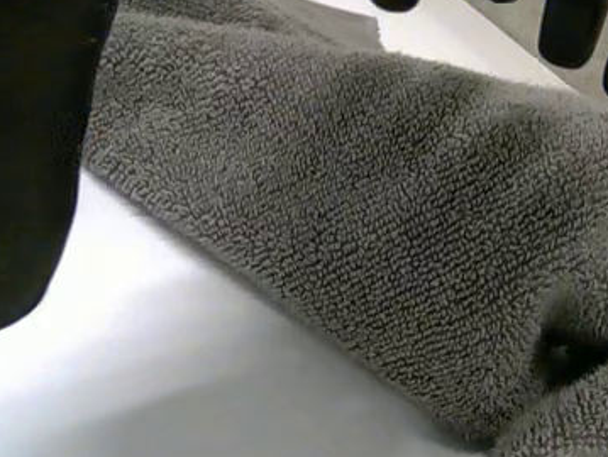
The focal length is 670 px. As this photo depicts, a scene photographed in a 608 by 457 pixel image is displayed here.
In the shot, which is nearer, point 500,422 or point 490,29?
point 500,422

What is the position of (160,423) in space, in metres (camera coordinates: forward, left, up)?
(0.174, 0.036, -0.050)

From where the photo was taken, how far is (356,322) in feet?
0.679

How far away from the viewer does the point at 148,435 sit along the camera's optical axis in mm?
171

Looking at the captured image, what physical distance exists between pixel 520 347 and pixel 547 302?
1.6cm

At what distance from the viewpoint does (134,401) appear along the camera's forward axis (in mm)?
176

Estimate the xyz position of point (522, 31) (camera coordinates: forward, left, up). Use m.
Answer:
(0.748, -0.251, 0.227)

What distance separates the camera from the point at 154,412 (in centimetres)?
17.6

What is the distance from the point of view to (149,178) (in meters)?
0.232

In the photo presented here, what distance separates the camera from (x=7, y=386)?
16.6 cm

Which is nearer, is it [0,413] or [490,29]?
[0,413]

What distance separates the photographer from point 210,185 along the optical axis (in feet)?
0.742

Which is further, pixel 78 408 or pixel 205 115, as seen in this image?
pixel 205 115

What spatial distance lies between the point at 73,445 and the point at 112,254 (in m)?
0.064

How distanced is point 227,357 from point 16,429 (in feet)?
0.193

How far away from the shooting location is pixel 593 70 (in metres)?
0.691

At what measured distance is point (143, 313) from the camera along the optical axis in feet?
0.646

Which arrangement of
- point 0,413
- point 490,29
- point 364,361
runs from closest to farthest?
point 0,413 < point 364,361 < point 490,29

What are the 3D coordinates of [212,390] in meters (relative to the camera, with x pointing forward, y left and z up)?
(0.187, 0.025, -0.045)

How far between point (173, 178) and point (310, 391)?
8.5cm

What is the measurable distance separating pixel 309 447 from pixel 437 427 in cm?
4.7

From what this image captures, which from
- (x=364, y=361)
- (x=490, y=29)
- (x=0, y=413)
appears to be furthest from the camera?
(x=490, y=29)
